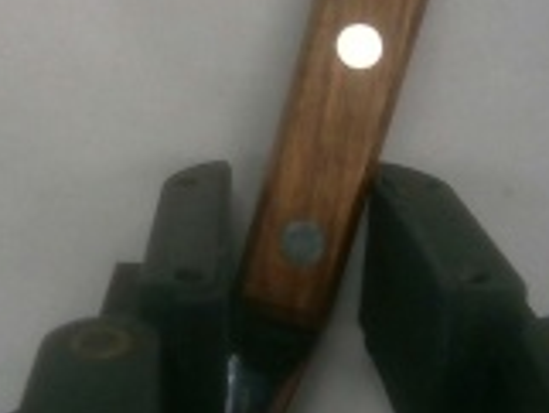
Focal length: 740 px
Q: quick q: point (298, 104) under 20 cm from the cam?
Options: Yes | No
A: Yes
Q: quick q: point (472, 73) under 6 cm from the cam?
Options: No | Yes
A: No
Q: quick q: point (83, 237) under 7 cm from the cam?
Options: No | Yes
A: No
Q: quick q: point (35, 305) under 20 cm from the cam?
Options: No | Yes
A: Yes
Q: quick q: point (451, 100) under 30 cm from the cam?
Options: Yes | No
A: Yes
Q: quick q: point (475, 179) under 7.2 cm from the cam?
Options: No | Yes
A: No
